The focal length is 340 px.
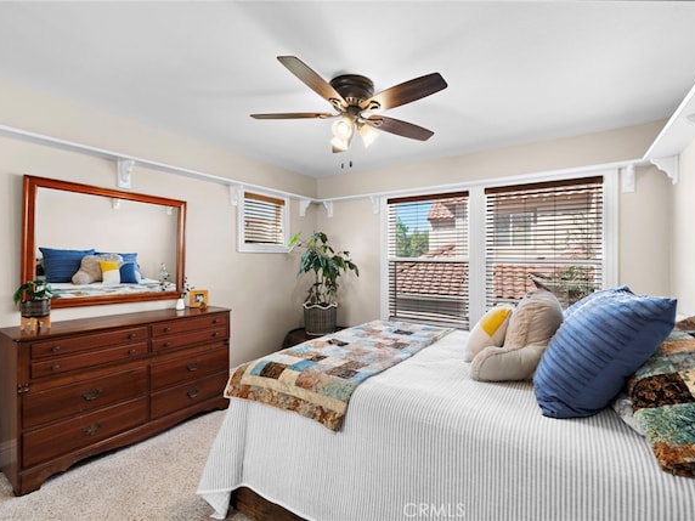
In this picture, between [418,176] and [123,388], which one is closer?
[123,388]

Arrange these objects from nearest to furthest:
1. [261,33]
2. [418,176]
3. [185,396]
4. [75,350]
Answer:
1. [261,33]
2. [75,350]
3. [185,396]
4. [418,176]

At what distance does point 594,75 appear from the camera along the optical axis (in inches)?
78.3

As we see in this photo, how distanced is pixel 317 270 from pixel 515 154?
2367 millimetres

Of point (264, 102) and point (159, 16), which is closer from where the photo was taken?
point (159, 16)

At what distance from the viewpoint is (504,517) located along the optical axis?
3.59ft

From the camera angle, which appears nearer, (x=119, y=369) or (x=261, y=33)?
(x=261, y=33)

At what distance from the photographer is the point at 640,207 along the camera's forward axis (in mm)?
2638

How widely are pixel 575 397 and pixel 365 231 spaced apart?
10.3 ft

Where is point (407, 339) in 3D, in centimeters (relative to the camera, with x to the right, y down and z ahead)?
(42, 54, 232)

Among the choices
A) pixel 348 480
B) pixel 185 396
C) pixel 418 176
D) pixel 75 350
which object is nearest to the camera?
pixel 348 480

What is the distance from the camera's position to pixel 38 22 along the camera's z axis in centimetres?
172

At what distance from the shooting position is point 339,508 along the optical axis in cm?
142

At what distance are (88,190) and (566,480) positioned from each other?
3222mm

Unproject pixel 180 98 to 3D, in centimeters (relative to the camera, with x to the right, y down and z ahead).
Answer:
(-117, -114, 245)

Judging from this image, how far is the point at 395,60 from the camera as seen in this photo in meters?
1.88

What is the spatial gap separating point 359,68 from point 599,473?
2102 mm

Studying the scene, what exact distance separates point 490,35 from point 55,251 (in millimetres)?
3028

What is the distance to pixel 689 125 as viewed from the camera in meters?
1.80

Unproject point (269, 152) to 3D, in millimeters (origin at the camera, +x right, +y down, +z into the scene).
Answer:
(-811, -1131, 3610)

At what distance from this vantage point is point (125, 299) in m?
2.79

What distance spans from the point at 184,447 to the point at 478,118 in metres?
3.26

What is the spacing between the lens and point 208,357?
2902mm
